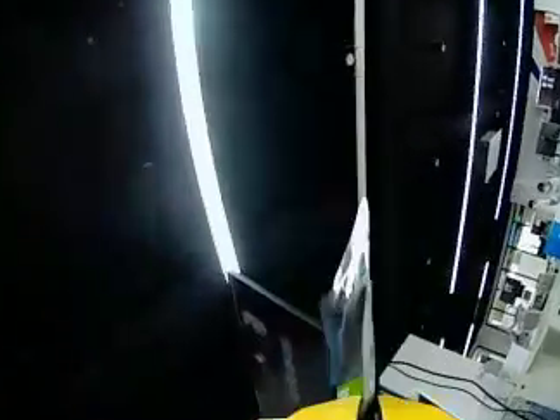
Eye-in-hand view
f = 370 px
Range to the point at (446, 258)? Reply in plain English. The camera is separated from the point at (446, 258) by 464.1 centimeters.
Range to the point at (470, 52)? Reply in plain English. The camera is separated from the point at (470, 52) by 366.6 centimeters.
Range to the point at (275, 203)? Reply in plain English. The camera is separated from the point at (275, 203) by 263.2 centimeters.
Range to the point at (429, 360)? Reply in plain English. The camera is separated from the point at (429, 360) by 406.1 centimeters.
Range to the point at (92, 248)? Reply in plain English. The camera is separated from the point at (92, 248) by 191.3 centimeters.
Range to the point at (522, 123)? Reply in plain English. The camera is separated from the point at (522, 123) by 452.9 centimeters.
